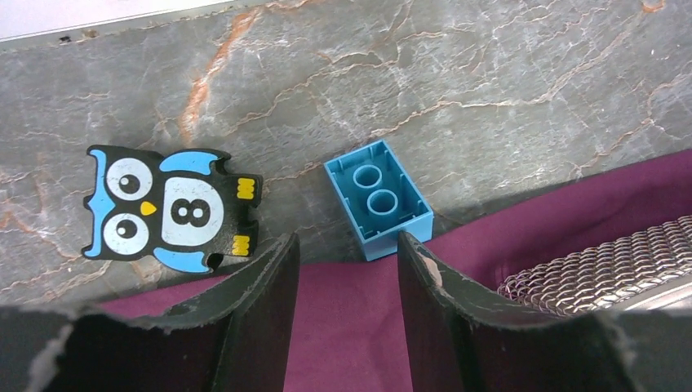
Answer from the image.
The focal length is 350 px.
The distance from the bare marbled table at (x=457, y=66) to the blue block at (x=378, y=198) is 0.083 metres.
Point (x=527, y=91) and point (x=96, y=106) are 0.209 metres apart.
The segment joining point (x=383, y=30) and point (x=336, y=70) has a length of 0.030 metres.
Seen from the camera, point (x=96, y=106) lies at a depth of 0.155 metres.
